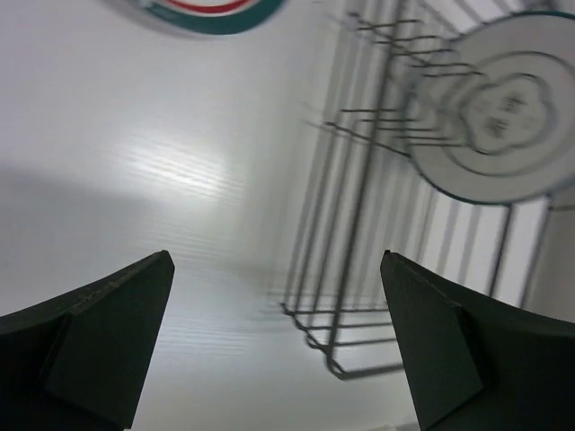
In camera coordinates, the spot at pixel [129, 174] has a depth of 26 centimeters.
From the lens, the spot at pixel [193, 346] is about 31 centimeters away.
In camera coordinates, the spot at pixel [85, 303] has a depth of 9 centimeters.
The camera depth at the spot at pixel [497, 161] is 37 centimeters.
The camera is separated from the spot at pixel [174, 347] by 30 centimeters.
